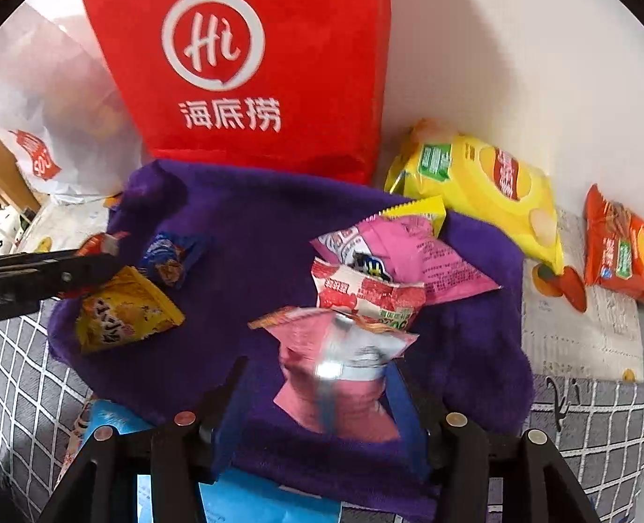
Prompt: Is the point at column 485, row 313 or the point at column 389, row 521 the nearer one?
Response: point at column 389, row 521

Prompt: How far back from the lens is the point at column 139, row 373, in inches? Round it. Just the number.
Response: 7

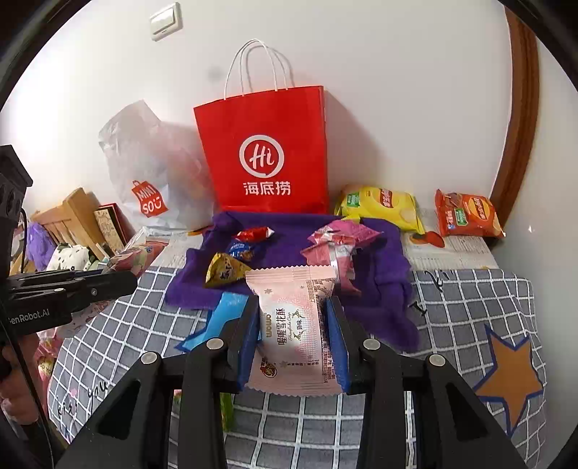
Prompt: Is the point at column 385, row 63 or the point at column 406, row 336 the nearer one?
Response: point at column 406, row 336

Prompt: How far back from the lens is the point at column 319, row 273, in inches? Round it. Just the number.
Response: 5

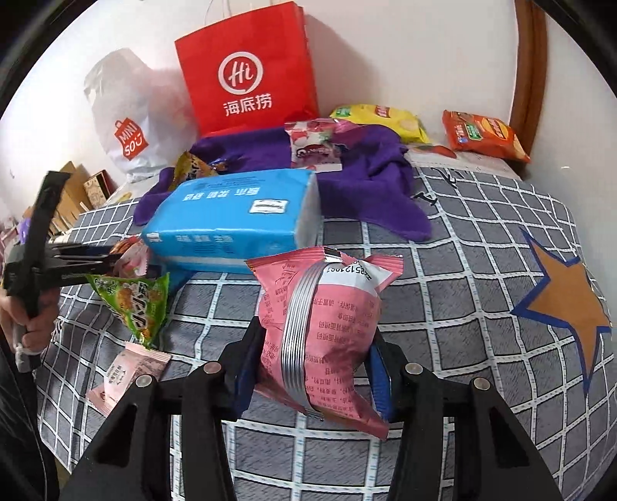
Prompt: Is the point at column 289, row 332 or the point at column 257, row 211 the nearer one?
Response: point at column 289, row 332

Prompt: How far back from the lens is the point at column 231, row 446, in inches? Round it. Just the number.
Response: 4

